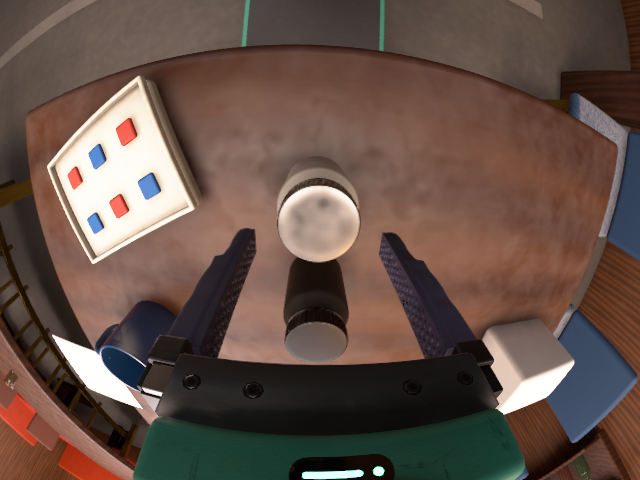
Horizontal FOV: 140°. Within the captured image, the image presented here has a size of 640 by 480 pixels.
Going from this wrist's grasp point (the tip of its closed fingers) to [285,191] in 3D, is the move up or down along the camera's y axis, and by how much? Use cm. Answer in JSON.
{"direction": "up", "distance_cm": 3.2}

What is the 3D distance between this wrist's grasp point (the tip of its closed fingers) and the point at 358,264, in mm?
120

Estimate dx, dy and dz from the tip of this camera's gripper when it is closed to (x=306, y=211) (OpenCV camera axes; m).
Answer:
(-0.007, -0.017, -0.025)

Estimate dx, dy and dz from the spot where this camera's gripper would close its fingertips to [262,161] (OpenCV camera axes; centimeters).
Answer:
(-5.2, -7.4, 6.3)

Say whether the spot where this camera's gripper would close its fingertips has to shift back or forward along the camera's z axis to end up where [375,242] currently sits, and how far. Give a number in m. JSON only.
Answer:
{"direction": "forward", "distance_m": 0.100}

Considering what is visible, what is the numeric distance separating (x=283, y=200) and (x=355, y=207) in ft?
0.137

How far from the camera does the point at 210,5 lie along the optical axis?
0.659m

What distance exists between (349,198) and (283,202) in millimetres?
36

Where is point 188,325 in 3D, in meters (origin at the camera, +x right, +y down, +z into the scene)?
(-0.046, 0.030, 0.080)

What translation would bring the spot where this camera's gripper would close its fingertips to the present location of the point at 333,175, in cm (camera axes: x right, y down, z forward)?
(0.9, -4.2, -0.6)

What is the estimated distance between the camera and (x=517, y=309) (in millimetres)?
323

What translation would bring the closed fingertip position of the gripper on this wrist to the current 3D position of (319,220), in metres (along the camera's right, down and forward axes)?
(0.001, -0.012, -0.023)

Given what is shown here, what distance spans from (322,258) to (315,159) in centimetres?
9.0

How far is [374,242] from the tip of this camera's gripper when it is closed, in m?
0.115

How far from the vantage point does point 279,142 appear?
0.737ft

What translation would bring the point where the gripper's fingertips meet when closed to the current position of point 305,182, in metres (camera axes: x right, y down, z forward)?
(-0.007, -0.034, -0.024)

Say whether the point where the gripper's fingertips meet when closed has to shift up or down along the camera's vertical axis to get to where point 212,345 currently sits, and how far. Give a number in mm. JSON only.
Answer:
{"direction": "down", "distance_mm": 37}

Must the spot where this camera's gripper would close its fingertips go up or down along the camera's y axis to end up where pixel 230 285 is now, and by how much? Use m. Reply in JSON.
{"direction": "down", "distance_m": 0.019}

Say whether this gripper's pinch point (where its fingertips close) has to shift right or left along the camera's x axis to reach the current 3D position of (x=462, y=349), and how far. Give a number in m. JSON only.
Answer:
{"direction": "right", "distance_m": 0.048}

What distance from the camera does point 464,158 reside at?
0.231 m
